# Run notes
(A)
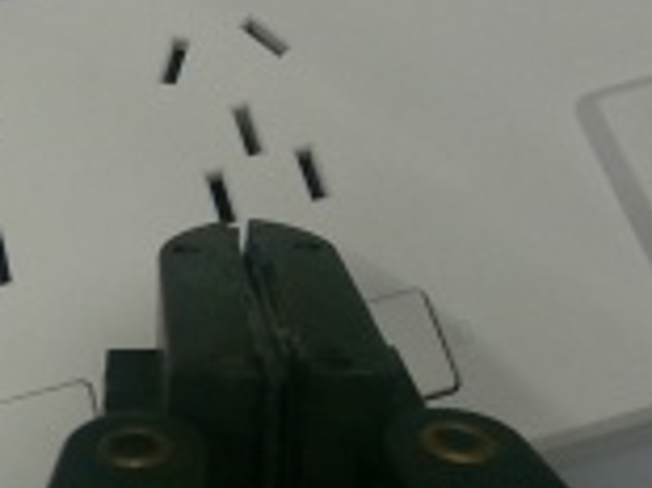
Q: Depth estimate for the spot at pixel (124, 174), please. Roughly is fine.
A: About 125 mm.
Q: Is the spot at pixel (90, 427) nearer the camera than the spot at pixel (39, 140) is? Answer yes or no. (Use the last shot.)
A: Yes.
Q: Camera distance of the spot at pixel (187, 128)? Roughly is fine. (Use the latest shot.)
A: About 128 mm.
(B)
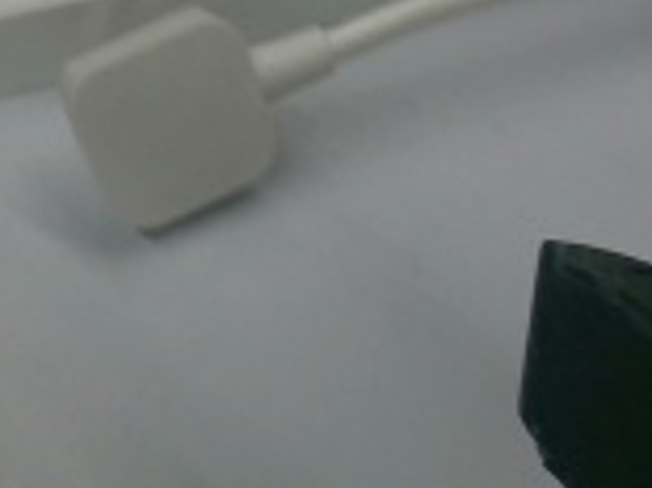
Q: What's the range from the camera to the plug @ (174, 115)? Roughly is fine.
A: About 171 mm.
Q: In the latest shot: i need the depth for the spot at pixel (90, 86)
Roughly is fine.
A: About 163 mm.
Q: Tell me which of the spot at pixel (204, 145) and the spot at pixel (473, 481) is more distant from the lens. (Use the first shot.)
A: The spot at pixel (204, 145).
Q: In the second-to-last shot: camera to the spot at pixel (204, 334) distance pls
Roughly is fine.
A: About 80 mm.
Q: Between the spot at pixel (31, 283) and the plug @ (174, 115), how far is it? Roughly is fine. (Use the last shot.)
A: About 45 mm.
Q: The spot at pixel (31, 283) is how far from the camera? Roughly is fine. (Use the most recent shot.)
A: About 179 mm.
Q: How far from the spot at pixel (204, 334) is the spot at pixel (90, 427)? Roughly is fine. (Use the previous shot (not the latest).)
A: About 13 mm.
